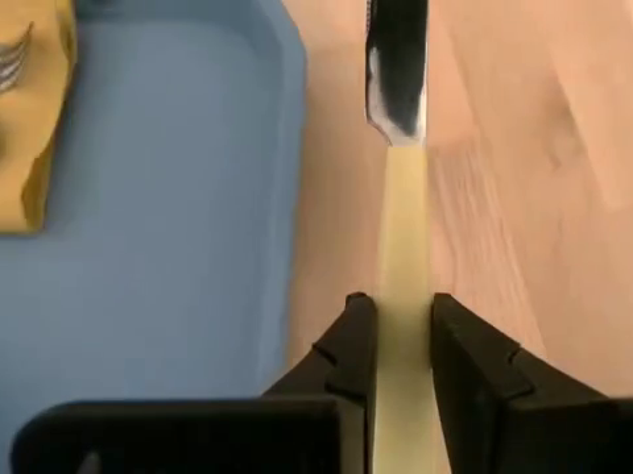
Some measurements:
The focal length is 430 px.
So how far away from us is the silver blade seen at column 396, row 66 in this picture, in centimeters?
10.7 cm, roughly.

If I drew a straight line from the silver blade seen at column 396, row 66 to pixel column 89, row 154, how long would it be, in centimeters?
The distance is about 16.9 cm.

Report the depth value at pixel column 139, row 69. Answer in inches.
Around 8.8 in.

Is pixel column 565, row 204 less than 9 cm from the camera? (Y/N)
N

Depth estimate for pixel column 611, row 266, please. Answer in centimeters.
Its depth is about 17.3 cm.

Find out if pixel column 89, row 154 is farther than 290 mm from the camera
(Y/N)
N

